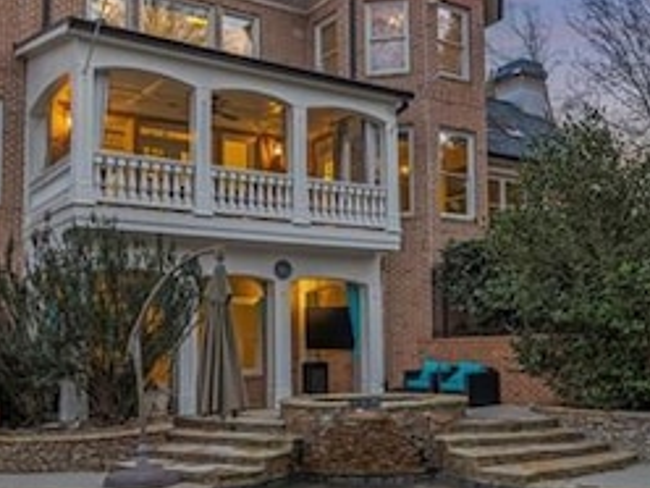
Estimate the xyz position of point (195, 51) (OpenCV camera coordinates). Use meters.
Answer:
(-2.13, -3.19, 15.63)

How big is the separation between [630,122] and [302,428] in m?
17.2

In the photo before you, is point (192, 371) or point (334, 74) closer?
point (192, 371)

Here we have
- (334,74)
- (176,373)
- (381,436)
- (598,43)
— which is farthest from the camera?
(598,43)

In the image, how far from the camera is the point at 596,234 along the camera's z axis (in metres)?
12.9

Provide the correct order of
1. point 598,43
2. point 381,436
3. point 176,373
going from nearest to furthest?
point 381,436, point 176,373, point 598,43

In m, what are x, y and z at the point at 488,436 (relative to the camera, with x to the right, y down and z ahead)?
(2.11, 2.43, 12.60)

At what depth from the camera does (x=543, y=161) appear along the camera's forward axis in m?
13.4

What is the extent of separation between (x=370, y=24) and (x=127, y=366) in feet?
29.9

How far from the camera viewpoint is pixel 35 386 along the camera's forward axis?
531 inches

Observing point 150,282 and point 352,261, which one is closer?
point 150,282

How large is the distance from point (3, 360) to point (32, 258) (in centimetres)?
257

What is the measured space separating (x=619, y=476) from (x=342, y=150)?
9560 mm

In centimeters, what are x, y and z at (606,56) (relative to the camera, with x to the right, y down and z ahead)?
(803, -534, 2668)

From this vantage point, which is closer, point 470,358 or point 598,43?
point 470,358

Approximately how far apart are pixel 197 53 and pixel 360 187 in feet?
13.2

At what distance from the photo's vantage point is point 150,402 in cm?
1432

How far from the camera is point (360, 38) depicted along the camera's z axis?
1926 centimetres

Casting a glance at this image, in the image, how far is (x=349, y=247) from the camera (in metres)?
17.5

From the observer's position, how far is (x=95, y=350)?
13.5 meters

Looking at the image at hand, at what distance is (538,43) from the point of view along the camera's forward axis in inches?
1279

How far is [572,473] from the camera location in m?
11.4

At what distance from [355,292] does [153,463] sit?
694 cm
